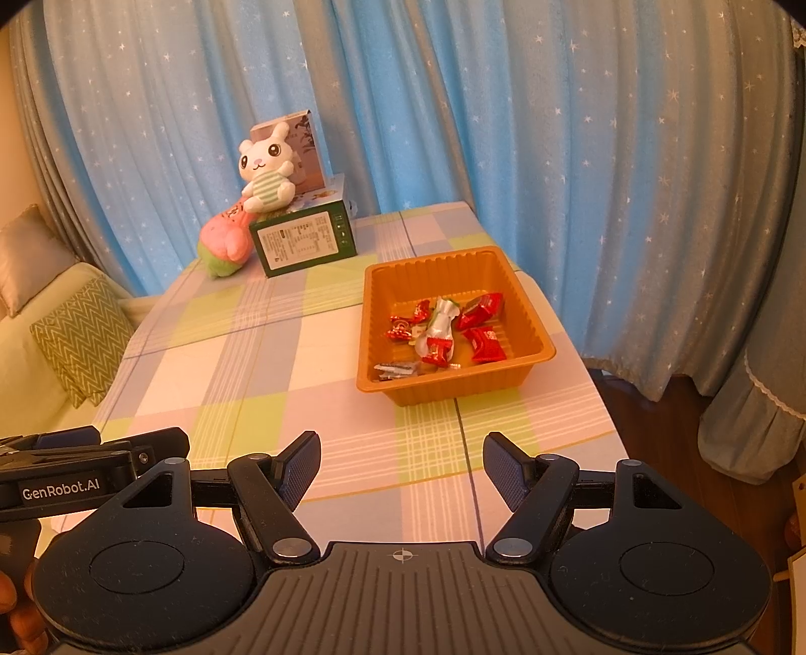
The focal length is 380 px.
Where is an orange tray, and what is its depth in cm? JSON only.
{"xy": [460, 276], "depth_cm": 59.8}
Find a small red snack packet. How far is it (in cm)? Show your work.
Pixel: (482, 308)
Edge pixels: (457, 324), (502, 295)
Size in pixels = √((502 - 457)² + (324 - 295)²) = 54 px
Actual size ≈ 7.8 cm
Depth = focal length · actual size / size in pixels = 380 · 7.8 / 54 = 54.9 cm
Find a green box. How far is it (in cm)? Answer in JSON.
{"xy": [309, 233], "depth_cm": 73.3}
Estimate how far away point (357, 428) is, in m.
0.44
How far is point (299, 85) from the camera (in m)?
0.83
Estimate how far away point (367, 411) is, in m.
0.46
